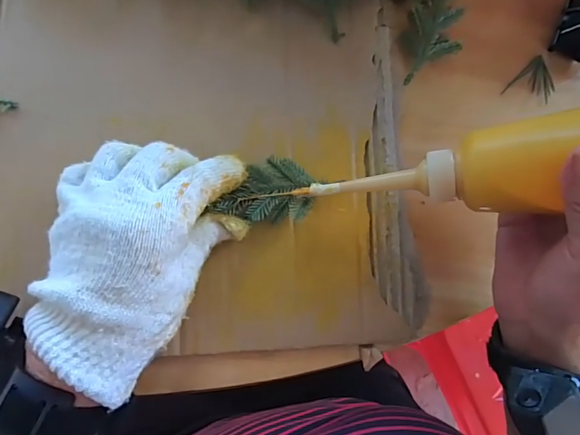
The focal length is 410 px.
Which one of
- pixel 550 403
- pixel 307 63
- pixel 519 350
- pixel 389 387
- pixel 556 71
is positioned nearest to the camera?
pixel 550 403

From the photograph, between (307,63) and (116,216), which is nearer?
(116,216)

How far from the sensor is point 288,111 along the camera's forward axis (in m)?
0.291

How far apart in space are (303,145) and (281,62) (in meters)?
0.062

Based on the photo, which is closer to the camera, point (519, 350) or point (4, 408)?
point (4, 408)

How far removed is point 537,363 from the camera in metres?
0.232

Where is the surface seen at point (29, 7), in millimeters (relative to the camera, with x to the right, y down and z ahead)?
(-176, -142, 294)

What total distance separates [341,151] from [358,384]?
10.79 inches

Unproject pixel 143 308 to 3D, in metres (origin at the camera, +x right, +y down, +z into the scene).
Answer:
(-0.072, 0.045, 0.206)

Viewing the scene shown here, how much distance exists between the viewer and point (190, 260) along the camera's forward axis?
23.8 cm

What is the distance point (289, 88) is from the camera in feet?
0.960

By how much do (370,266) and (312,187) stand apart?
0.225 feet

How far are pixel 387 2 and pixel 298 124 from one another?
13.3 cm

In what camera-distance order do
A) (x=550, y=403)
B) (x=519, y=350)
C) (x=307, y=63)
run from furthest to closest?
(x=307, y=63) → (x=519, y=350) → (x=550, y=403)

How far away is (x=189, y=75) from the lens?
29.1 centimetres

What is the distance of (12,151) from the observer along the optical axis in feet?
0.900

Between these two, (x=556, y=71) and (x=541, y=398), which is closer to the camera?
(x=541, y=398)

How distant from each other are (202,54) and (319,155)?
0.353 ft

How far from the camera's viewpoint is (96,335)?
0.659 feet

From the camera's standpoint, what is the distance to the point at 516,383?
0.698ft

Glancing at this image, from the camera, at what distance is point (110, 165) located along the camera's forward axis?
0.234 m

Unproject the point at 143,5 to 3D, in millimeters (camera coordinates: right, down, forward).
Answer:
(-99, -144, 292)

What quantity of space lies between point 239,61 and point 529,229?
8.76 inches
